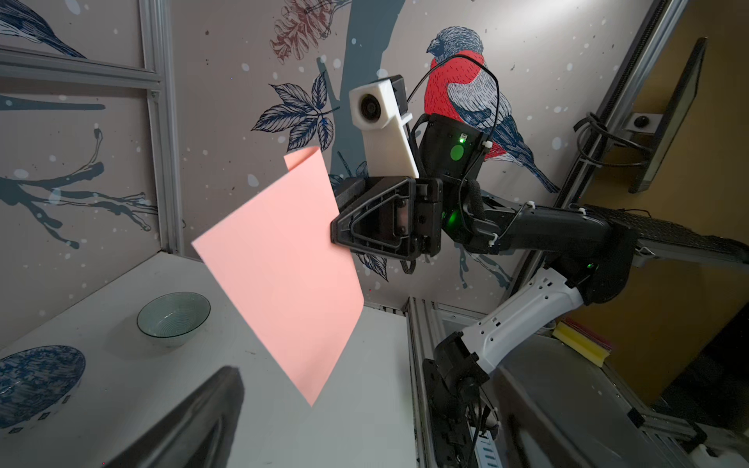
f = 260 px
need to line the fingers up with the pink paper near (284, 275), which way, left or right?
left
